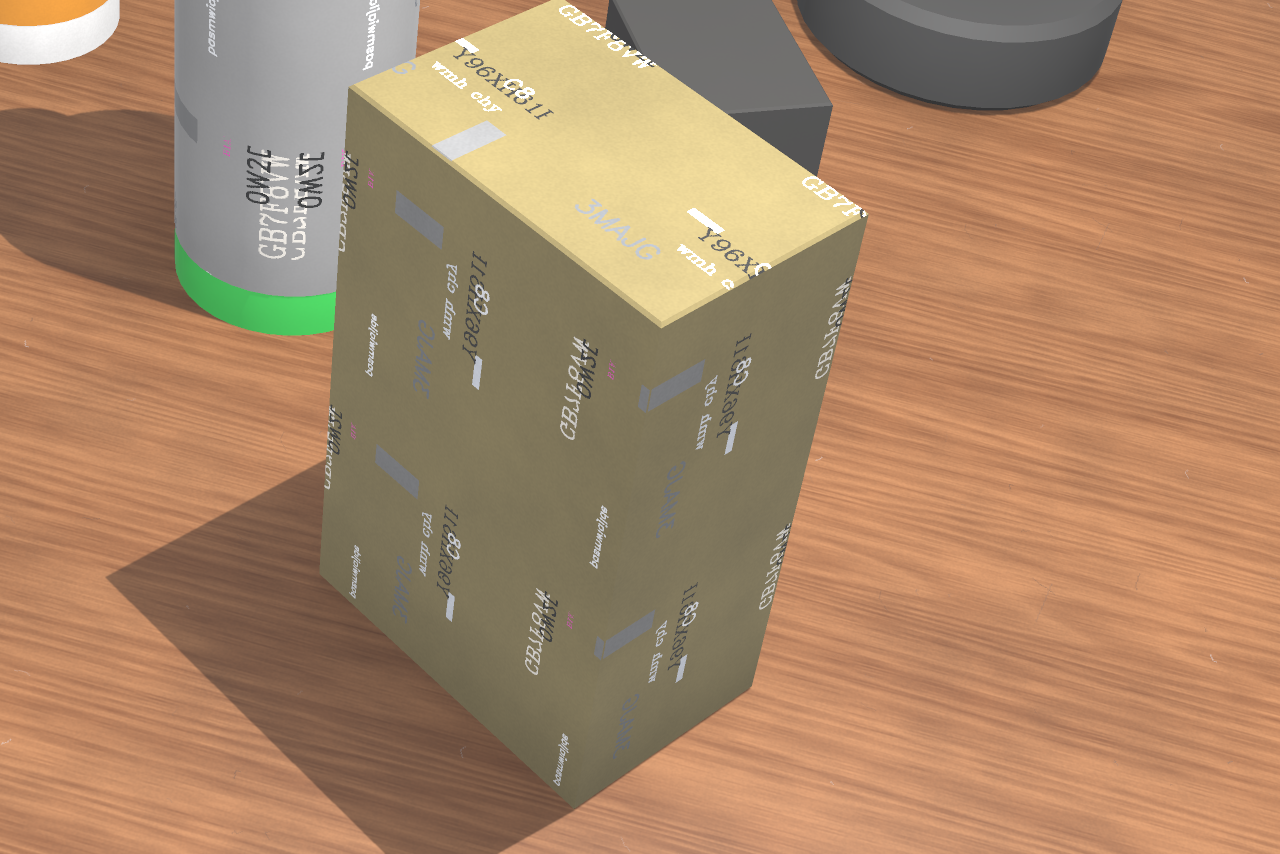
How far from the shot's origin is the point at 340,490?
24.24 inches

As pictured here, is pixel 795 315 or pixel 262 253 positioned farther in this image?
pixel 262 253

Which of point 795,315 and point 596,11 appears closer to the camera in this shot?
point 795,315

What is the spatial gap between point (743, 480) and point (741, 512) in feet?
0.039

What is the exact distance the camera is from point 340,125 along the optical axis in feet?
2.173

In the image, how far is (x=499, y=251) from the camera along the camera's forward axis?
52.1cm

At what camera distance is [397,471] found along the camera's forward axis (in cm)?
59.1

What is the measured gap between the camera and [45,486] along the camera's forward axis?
0.654 meters

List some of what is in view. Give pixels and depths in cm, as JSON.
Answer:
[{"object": "box", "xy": [573, 385], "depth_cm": 52.2}]

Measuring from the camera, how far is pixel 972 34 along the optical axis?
81.4cm

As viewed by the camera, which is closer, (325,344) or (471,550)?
(471,550)

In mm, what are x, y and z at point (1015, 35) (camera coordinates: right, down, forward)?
(125, -131, 816)

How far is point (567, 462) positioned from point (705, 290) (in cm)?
5.8

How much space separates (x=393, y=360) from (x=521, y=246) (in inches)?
2.72

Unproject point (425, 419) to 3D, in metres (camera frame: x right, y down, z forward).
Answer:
(-0.050, -0.002, 0.572)

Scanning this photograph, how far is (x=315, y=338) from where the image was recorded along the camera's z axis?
71.0 centimetres

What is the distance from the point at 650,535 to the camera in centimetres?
54.1

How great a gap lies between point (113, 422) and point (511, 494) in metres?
0.165
